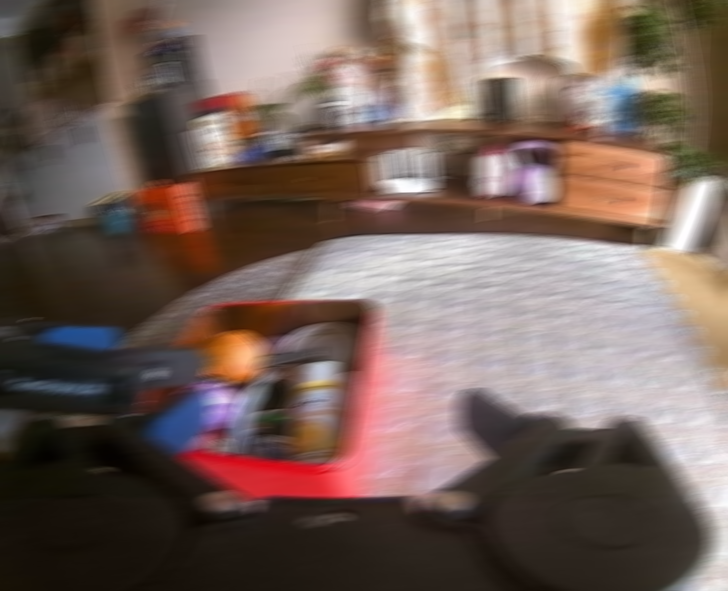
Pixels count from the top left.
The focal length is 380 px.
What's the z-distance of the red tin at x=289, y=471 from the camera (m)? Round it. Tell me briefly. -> 0.22 meters.
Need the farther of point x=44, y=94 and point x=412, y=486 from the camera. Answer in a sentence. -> Point x=44, y=94 sits farther back.
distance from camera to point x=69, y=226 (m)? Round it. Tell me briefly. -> 2.97 meters.
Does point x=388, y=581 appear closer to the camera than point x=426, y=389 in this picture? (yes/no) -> yes
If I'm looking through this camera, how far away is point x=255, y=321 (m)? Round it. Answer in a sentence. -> The camera is 0.39 meters from point x=255, y=321.
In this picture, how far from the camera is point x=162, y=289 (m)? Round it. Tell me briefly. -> 1.64 meters.
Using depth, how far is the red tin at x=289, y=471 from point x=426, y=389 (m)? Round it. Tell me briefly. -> 0.16 meters
